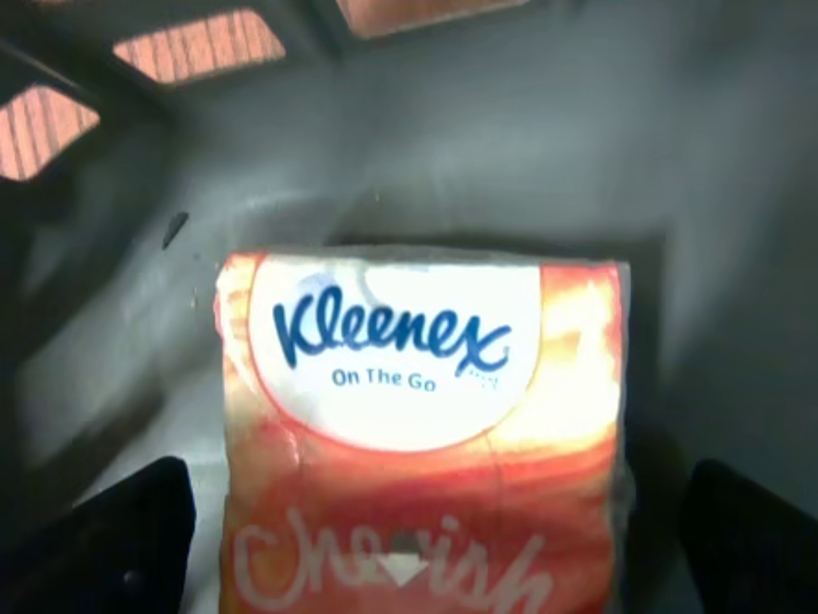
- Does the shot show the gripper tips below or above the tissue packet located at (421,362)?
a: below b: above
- a
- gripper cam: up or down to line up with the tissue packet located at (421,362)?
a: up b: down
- a
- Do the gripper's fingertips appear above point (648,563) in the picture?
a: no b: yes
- b
